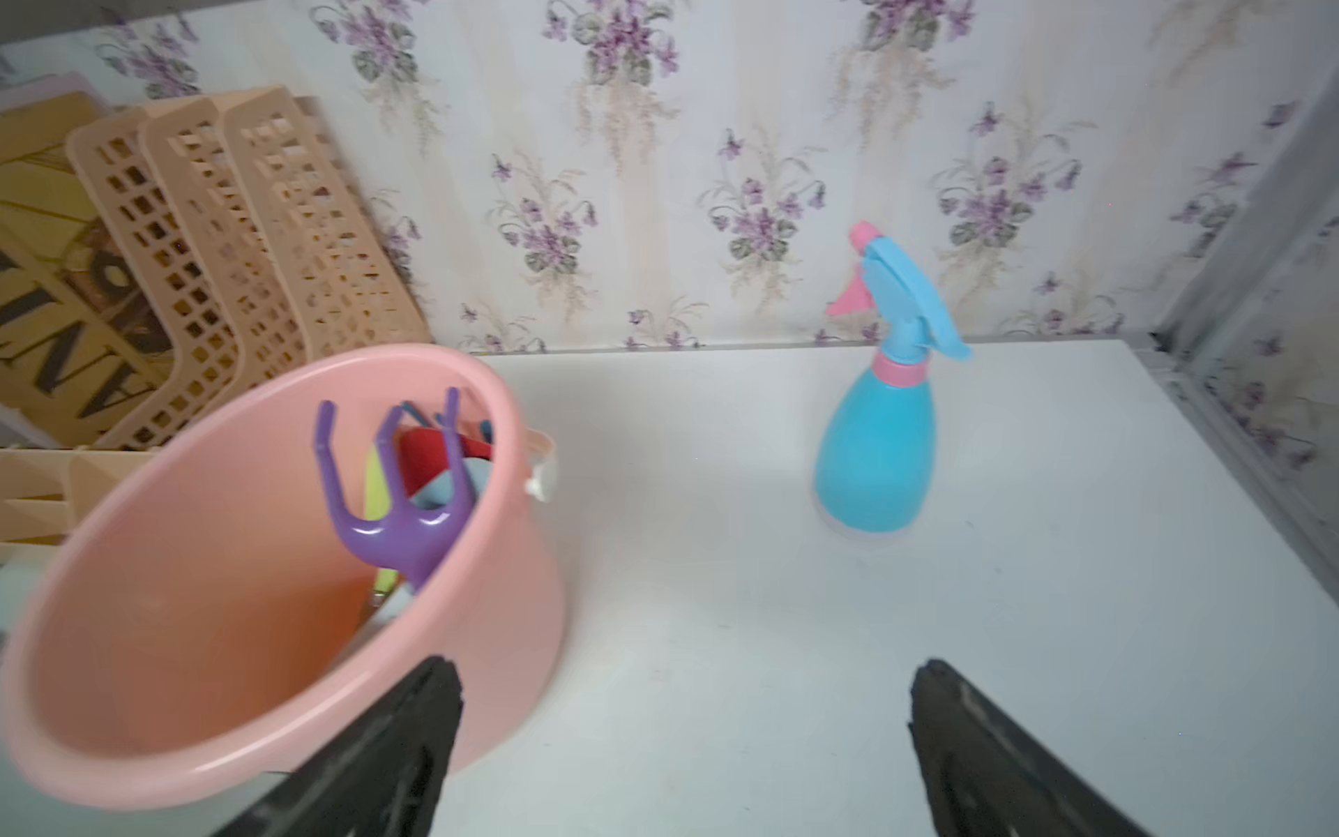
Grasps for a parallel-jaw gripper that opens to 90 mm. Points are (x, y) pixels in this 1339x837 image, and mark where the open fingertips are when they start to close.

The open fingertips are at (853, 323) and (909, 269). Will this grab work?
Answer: Yes

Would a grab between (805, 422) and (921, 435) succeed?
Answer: No

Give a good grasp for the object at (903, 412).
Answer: [[873, 345], [952, 308]]

